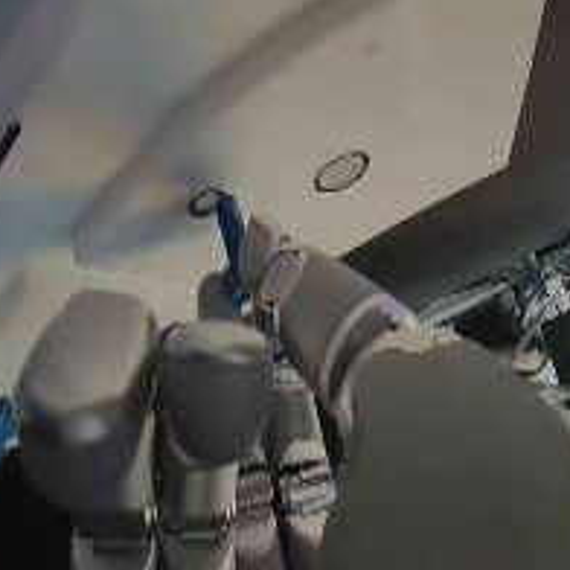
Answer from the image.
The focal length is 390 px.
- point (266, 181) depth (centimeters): 13.6
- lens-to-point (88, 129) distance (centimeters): 9.0
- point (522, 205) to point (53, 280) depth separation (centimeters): 17.6
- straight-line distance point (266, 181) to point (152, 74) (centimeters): 5.6
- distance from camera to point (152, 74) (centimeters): 8.7
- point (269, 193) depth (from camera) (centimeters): 14.3
